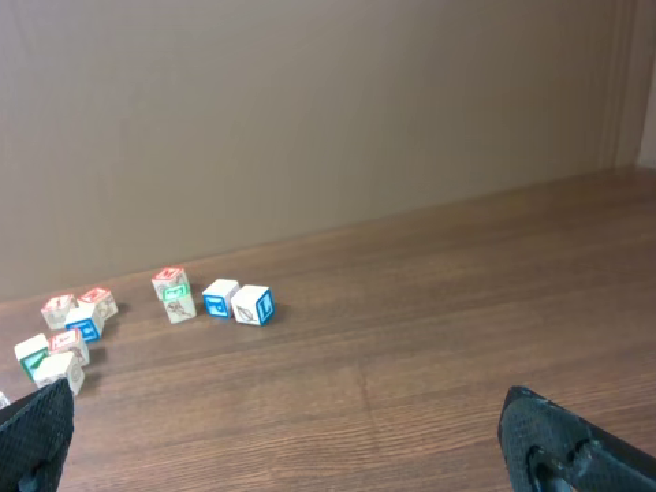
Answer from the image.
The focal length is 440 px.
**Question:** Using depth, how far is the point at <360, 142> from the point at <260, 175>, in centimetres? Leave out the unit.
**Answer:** 14.0

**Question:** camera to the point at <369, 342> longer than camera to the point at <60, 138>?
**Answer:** No.

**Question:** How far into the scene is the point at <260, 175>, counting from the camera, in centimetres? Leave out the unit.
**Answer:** 59.3

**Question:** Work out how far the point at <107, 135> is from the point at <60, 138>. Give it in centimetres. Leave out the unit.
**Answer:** 5.8

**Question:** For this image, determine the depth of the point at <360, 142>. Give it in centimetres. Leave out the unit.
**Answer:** 59.7

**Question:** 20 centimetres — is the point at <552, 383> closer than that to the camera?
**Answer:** No.

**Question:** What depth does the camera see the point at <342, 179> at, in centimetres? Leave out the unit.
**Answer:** 61.5

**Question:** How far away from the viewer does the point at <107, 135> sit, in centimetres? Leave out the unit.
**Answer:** 53.7

